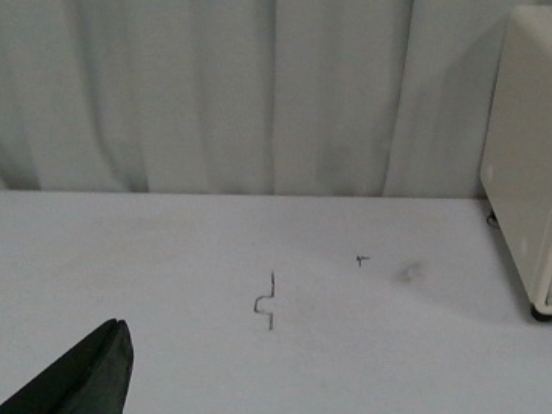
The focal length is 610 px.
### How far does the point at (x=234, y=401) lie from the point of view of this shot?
16.3 inches

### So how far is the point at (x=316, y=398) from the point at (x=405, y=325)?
3.9 inches

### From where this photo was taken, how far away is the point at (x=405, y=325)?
18.5 inches

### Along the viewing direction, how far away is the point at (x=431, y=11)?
19.2 inches

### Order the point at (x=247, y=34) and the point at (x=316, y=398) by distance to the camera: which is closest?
The point at (x=316, y=398)

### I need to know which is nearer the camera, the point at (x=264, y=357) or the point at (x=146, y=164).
The point at (x=264, y=357)

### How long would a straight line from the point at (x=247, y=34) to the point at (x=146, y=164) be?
6.6 inches

